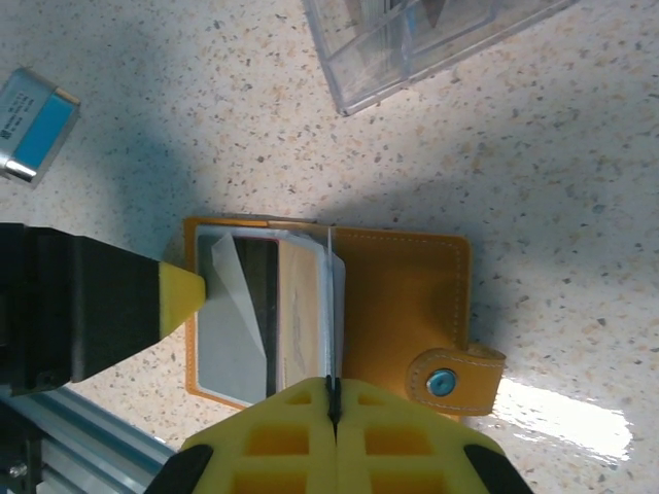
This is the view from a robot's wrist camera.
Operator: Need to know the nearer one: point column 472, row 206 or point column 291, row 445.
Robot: point column 291, row 445
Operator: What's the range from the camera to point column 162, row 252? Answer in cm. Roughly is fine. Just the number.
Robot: 25
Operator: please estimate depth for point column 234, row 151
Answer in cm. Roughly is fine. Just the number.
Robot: 21
